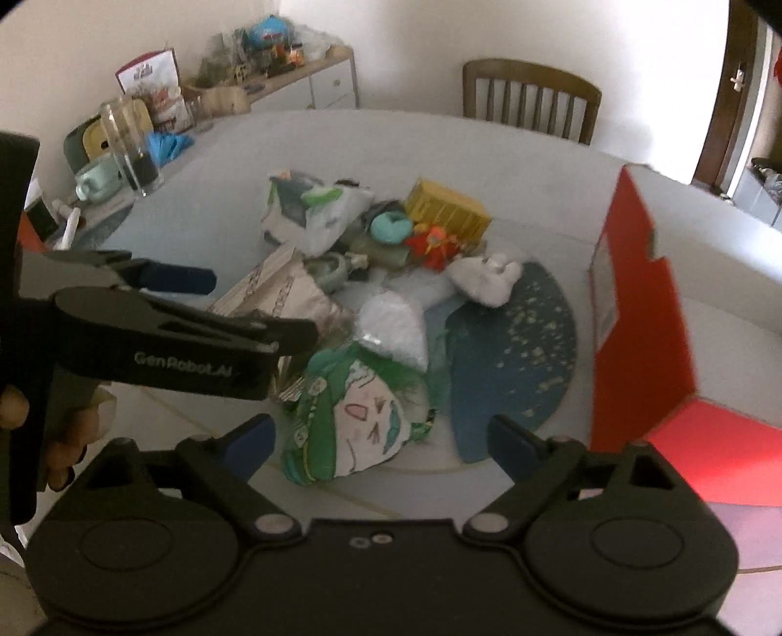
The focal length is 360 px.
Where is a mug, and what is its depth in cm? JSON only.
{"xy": [98, 179], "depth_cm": 45.6}
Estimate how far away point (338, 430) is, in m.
0.181
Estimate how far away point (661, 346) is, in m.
0.135
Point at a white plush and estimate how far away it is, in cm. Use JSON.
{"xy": [489, 279], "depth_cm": 25.8}
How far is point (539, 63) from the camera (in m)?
0.840
